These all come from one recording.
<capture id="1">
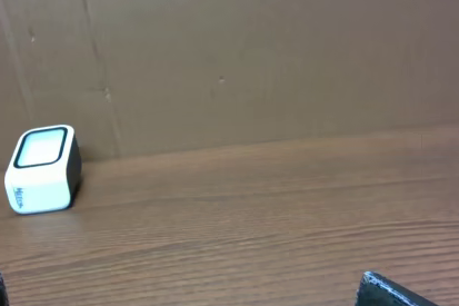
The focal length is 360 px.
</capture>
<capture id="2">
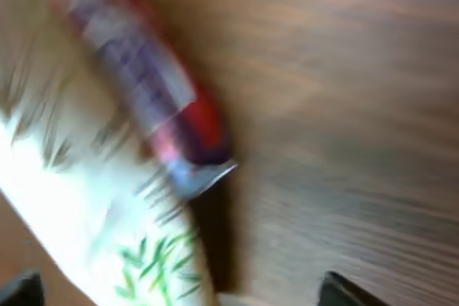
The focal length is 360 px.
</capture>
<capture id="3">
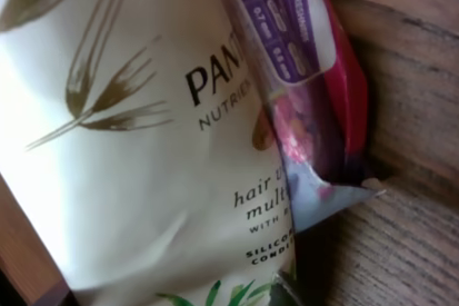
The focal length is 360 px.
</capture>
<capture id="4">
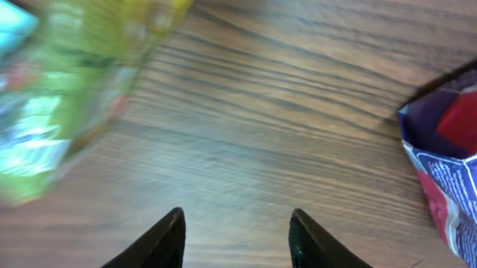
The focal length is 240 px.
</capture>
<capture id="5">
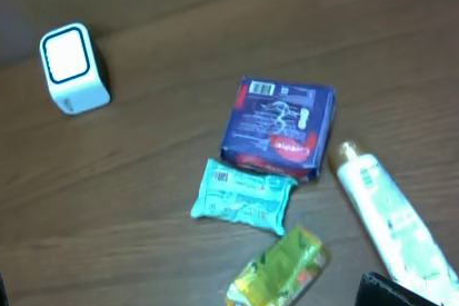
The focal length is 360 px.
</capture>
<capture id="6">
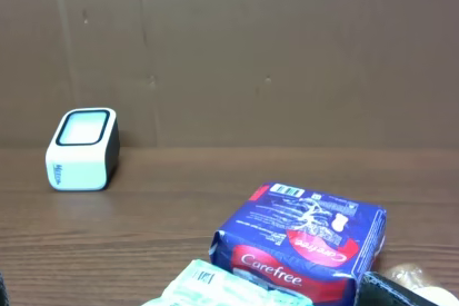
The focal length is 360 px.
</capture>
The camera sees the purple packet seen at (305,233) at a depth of 312 mm.
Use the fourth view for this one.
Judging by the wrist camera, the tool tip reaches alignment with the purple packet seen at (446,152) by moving up.
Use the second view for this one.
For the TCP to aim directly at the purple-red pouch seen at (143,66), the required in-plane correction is 14 mm left and 45 mm up.
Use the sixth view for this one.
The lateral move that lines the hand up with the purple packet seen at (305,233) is 108 mm right.
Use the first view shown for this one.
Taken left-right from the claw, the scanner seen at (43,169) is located 191 mm left.
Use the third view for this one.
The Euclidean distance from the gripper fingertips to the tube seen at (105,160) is 44 mm.
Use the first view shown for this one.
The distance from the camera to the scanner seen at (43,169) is 502 mm.
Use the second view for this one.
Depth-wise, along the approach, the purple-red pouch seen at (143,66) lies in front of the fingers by 71 mm.
